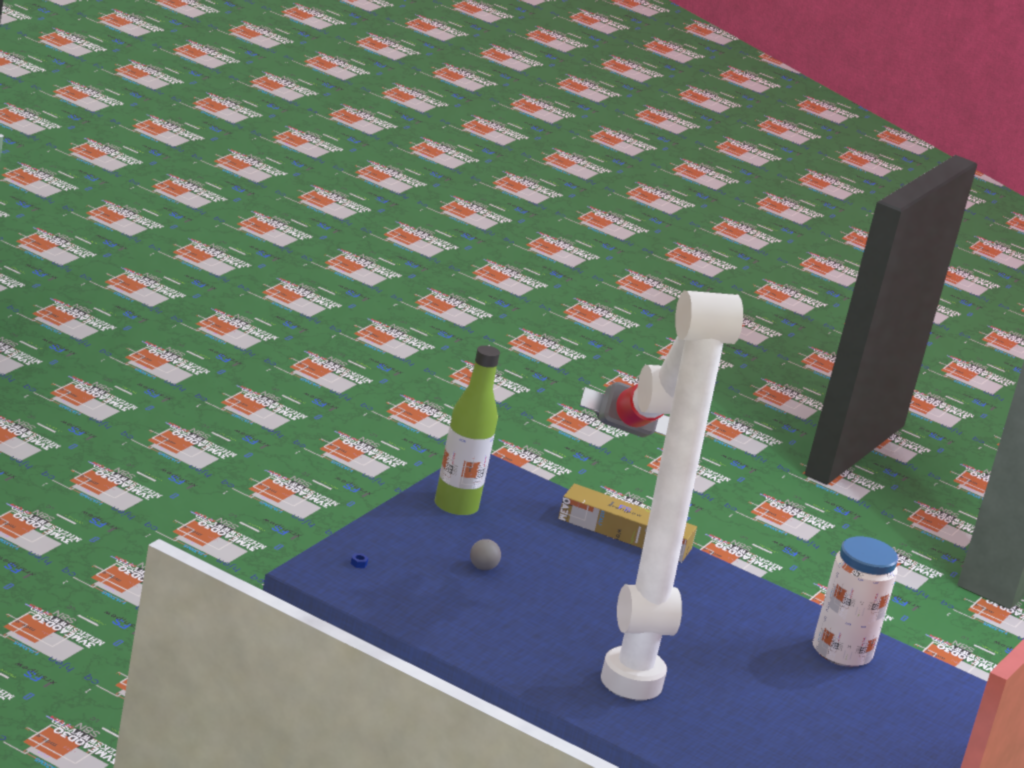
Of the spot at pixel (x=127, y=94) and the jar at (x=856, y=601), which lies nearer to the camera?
The jar at (x=856, y=601).

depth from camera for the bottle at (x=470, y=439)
3.98 metres.

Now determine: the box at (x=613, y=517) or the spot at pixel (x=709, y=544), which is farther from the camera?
The spot at pixel (x=709, y=544).

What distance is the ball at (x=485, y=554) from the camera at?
3.89 metres.

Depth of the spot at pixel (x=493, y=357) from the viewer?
3.95 metres.

